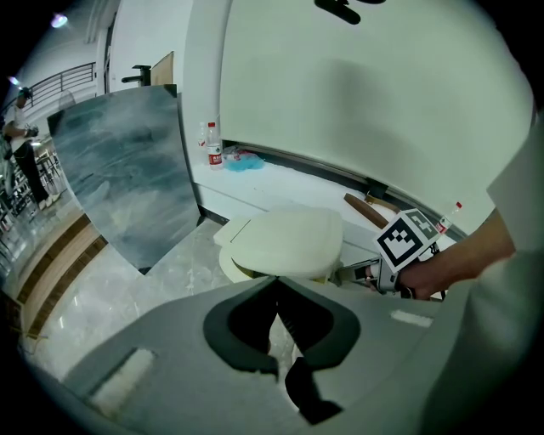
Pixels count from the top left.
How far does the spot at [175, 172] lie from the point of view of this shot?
0.521m
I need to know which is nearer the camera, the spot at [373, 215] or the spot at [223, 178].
The spot at [373, 215]
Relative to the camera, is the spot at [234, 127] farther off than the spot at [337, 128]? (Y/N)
Y
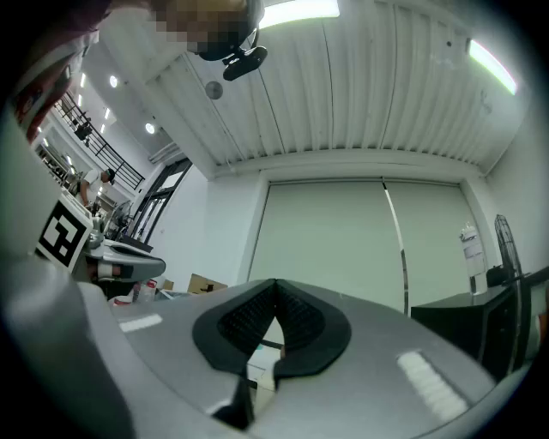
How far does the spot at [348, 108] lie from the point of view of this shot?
1.158m
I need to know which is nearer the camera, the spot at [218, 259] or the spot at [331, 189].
The spot at [218, 259]
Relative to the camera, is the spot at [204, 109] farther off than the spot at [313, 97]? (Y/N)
Y
